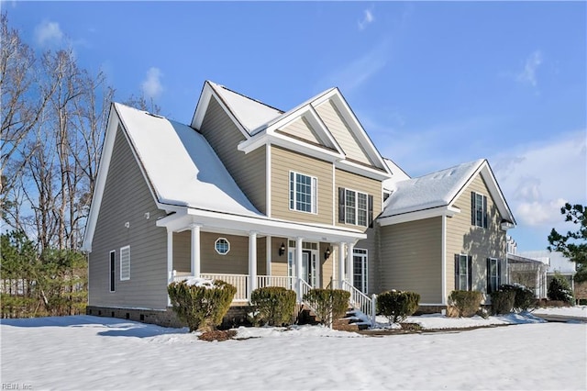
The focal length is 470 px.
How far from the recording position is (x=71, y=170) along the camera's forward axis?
1129 inches

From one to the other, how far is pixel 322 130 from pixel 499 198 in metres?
10.1

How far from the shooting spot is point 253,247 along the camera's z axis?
13.8m

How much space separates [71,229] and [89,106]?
7.65 m

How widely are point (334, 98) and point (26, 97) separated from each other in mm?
17550

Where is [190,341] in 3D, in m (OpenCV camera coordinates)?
(-2.31, 3.27, 10.47)

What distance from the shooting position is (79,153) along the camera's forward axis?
2922cm

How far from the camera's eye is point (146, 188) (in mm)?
14945

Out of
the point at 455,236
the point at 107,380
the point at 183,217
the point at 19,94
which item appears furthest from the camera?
the point at 19,94

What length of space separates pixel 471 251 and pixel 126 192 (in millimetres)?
14232

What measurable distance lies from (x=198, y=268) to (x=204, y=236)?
1710mm

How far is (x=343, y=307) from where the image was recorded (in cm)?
1340

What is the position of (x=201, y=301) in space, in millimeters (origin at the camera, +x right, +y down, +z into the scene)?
(-2218, 2549, 11266)

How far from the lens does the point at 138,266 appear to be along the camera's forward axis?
15133 mm

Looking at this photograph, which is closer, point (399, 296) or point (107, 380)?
point (107, 380)

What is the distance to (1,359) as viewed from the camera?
873cm

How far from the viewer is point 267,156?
50.0ft

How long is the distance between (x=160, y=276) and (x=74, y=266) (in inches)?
378

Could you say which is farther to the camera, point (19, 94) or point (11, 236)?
point (19, 94)

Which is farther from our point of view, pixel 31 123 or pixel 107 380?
pixel 31 123

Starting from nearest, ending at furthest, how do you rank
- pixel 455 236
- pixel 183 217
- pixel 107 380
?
pixel 107 380 < pixel 183 217 < pixel 455 236

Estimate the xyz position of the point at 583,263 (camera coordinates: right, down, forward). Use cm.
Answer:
(1211, 285, 1953)

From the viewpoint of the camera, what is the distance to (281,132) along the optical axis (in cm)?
1557
